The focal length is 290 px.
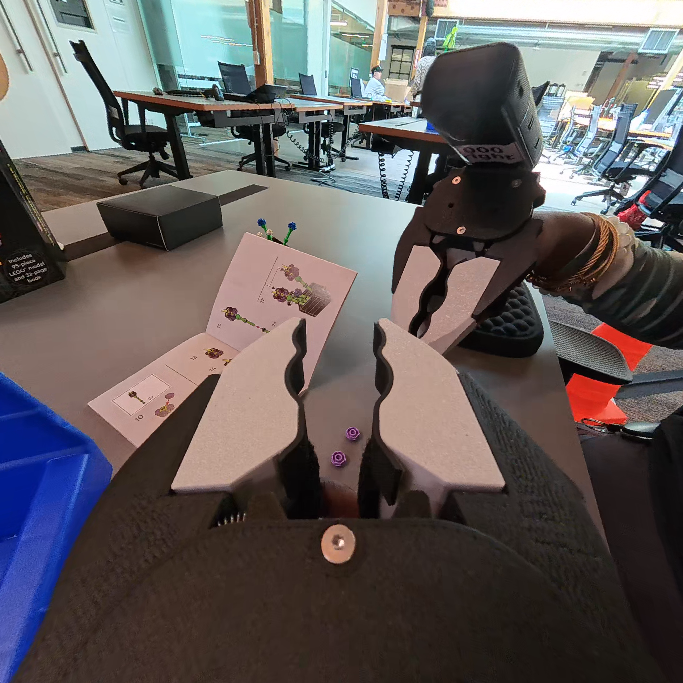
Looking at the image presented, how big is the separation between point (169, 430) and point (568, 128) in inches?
279.20

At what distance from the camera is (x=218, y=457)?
68 millimetres

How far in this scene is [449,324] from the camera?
7.60 inches

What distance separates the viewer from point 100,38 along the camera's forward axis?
365.9 cm

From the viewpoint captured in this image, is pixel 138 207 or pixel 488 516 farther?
pixel 138 207

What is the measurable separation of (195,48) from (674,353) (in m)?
6.438

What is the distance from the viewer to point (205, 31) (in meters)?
4.291

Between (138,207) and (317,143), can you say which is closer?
(138,207)

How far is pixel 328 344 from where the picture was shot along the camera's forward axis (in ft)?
0.922

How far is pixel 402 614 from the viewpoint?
0.136 ft

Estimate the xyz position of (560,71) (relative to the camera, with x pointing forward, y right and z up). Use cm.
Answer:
(495.5, 367.5, 453.3)

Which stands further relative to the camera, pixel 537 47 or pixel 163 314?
pixel 537 47

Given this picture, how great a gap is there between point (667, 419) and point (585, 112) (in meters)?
6.844

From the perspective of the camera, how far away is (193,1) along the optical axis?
13.288ft

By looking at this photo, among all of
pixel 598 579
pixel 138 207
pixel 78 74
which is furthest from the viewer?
pixel 78 74

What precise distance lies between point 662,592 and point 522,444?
191 mm

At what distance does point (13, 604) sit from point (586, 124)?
694.9cm

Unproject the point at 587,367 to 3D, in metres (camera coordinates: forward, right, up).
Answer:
(0.394, 0.332, -0.036)

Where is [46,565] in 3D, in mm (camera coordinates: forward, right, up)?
(100, -103, -78)

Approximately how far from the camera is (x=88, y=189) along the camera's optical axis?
2.730 metres

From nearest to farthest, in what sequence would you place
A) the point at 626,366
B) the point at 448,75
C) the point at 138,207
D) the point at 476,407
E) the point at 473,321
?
1. the point at 476,407
2. the point at 448,75
3. the point at 473,321
4. the point at 138,207
5. the point at 626,366

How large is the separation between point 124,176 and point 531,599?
13.842 ft

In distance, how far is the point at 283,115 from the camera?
2629 millimetres
